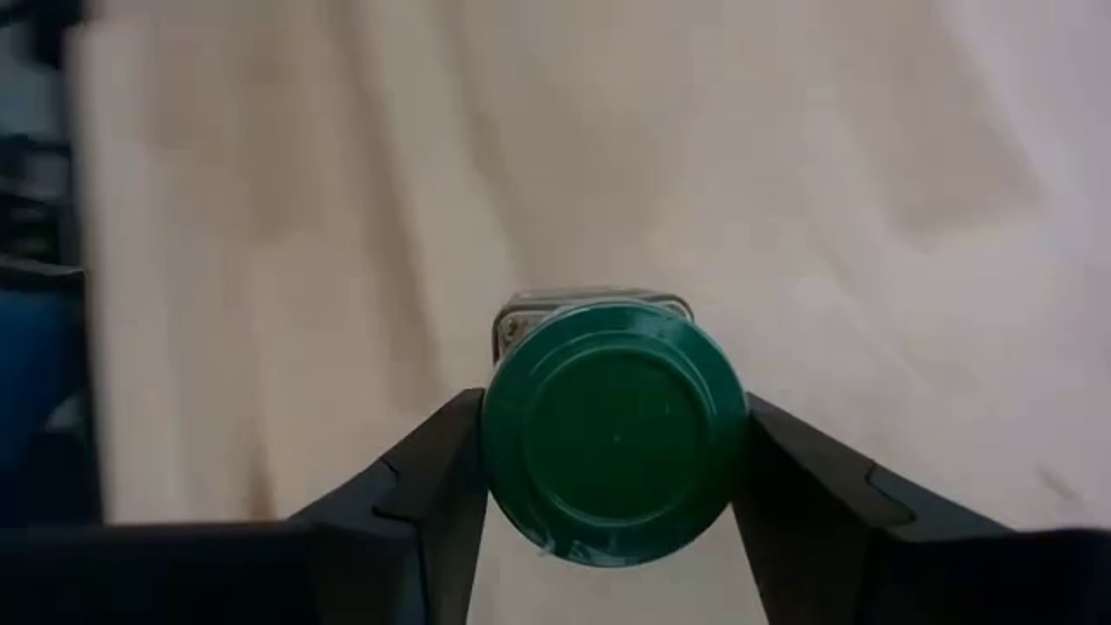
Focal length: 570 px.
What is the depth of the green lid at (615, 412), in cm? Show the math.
True span: about 4.3 cm
Edges: (592, 565), (632, 302)
Span in pixels = sqrt((632 - 592)^2 + (565 - 302)^2) = 266 px
Distance = focal length * true span / span in pixels = 570 * 4.3 / 266 = 9.2 cm
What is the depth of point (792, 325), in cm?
21.1
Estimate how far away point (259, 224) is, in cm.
27.9
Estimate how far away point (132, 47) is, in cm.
32.4
